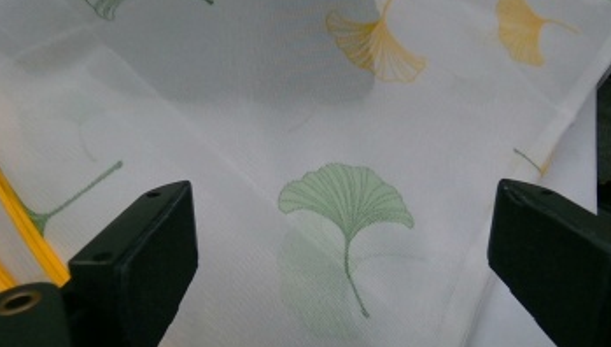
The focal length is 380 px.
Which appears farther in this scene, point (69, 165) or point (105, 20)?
point (105, 20)

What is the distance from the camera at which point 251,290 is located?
0.146 m

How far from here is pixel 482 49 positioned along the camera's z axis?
0.986 ft

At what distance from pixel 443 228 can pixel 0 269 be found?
0.183 metres

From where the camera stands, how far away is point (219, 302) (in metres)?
0.141

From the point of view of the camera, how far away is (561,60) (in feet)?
0.961

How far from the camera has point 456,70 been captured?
0.287 meters

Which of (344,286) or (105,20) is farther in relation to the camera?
(105,20)

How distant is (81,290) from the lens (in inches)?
2.52

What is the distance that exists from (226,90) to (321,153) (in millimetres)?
72

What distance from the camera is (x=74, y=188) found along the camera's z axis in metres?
0.159

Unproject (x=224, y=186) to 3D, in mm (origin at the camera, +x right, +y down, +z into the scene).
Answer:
(-37, 6, 175)

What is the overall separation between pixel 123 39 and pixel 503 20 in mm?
293

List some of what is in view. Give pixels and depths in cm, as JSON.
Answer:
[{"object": "bag", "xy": [345, 204], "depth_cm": 18.3}]

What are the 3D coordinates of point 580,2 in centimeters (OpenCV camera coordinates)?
(22.8, -14.2, 31.1)

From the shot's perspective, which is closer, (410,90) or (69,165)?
(69,165)

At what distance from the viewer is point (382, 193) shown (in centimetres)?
19.2

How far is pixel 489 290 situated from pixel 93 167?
185 millimetres
